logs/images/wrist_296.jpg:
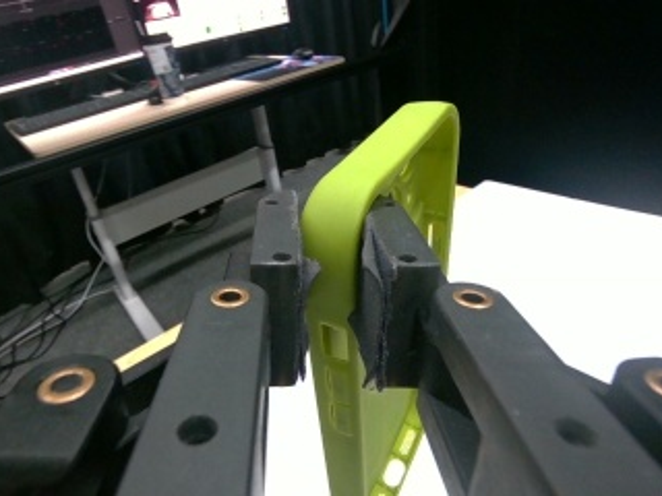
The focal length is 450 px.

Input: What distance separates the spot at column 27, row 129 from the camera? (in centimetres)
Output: Approx. 119.9 centimeters
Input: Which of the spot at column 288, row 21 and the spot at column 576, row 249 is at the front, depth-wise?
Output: The spot at column 576, row 249
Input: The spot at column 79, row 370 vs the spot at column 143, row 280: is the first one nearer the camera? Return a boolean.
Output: True
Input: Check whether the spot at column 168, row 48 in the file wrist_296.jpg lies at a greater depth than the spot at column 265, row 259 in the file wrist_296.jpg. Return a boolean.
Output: True
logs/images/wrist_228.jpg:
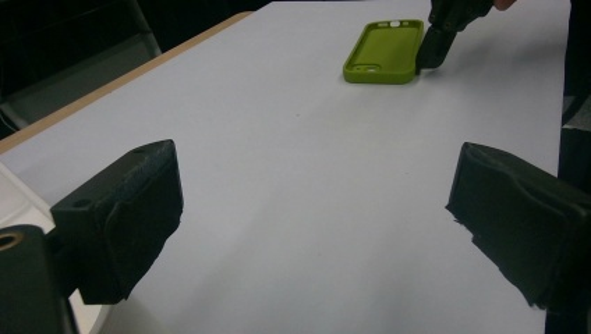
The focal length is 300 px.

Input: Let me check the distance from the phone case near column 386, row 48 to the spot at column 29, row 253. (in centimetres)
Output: Approx. 40.4 centimeters
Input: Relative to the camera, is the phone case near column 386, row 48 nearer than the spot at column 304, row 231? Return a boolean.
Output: False
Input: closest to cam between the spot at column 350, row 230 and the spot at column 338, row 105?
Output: The spot at column 350, row 230
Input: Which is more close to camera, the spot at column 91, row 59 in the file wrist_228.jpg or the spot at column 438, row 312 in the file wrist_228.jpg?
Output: The spot at column 438, row 312 in the file wrist_228.jpg
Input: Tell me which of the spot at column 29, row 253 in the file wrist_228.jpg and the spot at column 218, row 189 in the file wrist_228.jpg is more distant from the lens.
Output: The spot at column 218, row 189 in the file wrist_228.jpg
